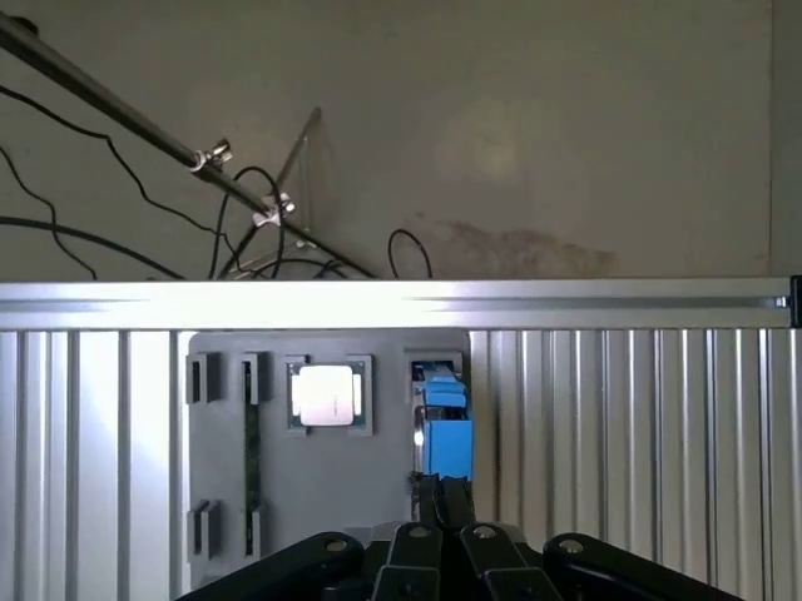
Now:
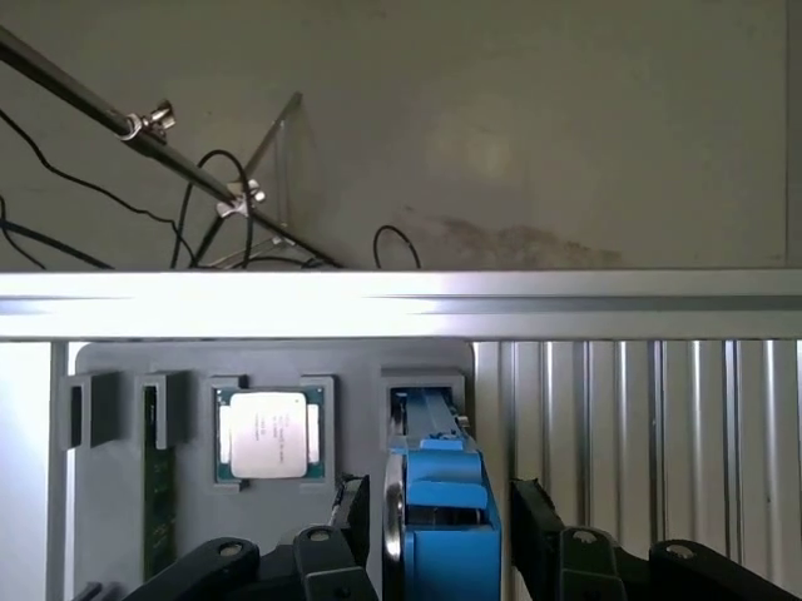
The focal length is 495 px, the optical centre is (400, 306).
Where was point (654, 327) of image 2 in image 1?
[600, 321]
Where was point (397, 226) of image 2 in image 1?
[409, 229]
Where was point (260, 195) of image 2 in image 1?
[290, 207]
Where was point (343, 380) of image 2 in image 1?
[377, 357]
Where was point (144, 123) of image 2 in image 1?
[208, 157]
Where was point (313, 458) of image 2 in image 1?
[357, 411]
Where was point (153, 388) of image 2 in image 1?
[248, 363]
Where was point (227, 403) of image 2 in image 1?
[297, 373]
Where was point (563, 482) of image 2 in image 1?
[533, 431]
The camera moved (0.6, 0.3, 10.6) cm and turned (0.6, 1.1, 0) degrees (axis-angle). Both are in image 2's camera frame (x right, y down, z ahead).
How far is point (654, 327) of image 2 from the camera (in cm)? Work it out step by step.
Match in image 1: (600, 321)
Lens distortion: small
Without the rotation = (600, 321) rotated by (-0.6, -1.1, 0) degrees = (589, 326)
Parallax in x = 589 - 654 = -65 px
Pixels from centre = 589 - 400 = 189 px
Depth = (focal length * move right - pixels from centre * move ahead) / parallax = (495 * 0.6 - 189 * 10.6) / (-65) = (297 - 2003.4) / (-65) = -1706.4 / (-65) = 26.3 cm
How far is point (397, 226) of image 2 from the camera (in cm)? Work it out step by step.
Match in image 1: (409, 229)
Lens distortion: small
Without the rotation = (409, 229) rotated by (-0.6, -1.1, 0) degrees = (399, 234)
Parallax in y = 234 - 226 = 8 px, too small to triangulate
Depth: about 109.1 cm
